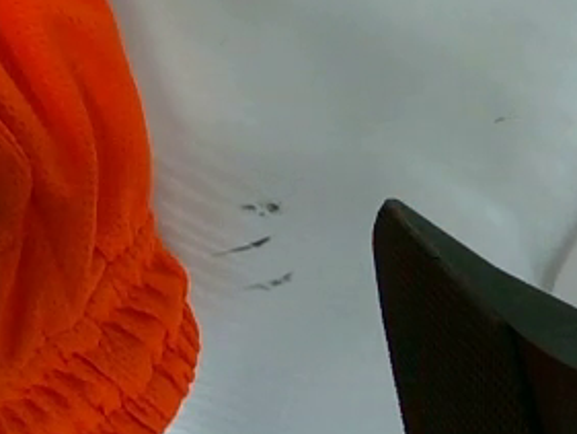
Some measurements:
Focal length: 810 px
I need to know: is the surface at column 526, row 414 nearer the camera than the surface at column 148, row 227 is?
a) No
b) Yes
Answer: b)
For the surface at column 48, row 276 and the surface at column 175, row 336, which is farther from the camera?
a) the surface at column 48, row 276
b) the surface at column 175, row 336
Answer: b)
The surface at column 526, row 260 or the surface at column 167, row 262, farther from camera?
a) the surface at column 167, row 262
b) the surface at column 526, row 260
Answer: b)
So is the surface at column 103, row 7 further from the camera than 9.1 cm, would you say?
a) No
b) Yes
Answer: b)
